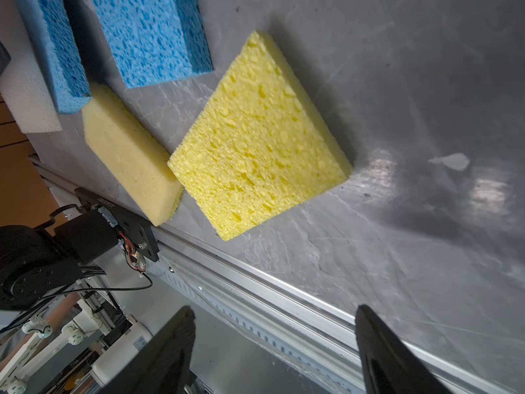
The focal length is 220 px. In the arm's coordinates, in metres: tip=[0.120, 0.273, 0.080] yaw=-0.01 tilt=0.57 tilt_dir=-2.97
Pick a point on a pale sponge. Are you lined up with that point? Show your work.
Pale sponge: pixel (259, 156)
Where the gripper would land: (327, 225)
Offset right in the image ≈ -0.039 m
Offset up in the image ≈ 0.042 m
Image right, in the arm's axes = (cos(yaw), sin(yaw)) = (cos(-0.01), sin(-0.01)) = (1.000, -0.010)
Image up, in the arm's axes = (-sin(yaw), cos(yaw)) = (0.010, 1.000)
Move = offset right × image right + offset up × image up = -0.039 × (1.000, -0.010) + 0.042 × (0.010, 1.000) = (-0.039, 0.042) m
Target = tip + move = (0.120, 0.273) + (-0.039, 0.042) = (0.081, 0.315) m
Distance to move = √((-0.039)² + 0.042²) = 0.057 m
Lined up (within 0.02 m)? 0.057 ≥ 0.02, so no
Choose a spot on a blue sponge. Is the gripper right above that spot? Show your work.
Blue sponge: pixel (154, 30)
Where the gripper would land: (327, 225)
Offset right in the image ≈ -0.108 m
Offset up in the image ≈ 0.098 m
Image right, in the arm's axes = (cos(yaw), sin(yaw)) = (cos(-0.01), sin(-0.01)) = (1.000, -0.010)
Image up, in the arm's axes = (-sin(yaw), cos(yaw)) = (0.010, 1.000)
Move = offset right × image right + offset up × image up = -0.108 × (1.000, -0.010) + 0.098 × (0.010, 1.000) = (-0.107, 0.099) m
Target = tip + move = (0.120, 0.273) + (-0.107, 0.099) = (0.013, 0.372) m
Distance to move = √((-0.107)² + 0.099²) = 0.146 m
Lined up (within 0.02 m)? 0.146 ≥ 0.02, so no
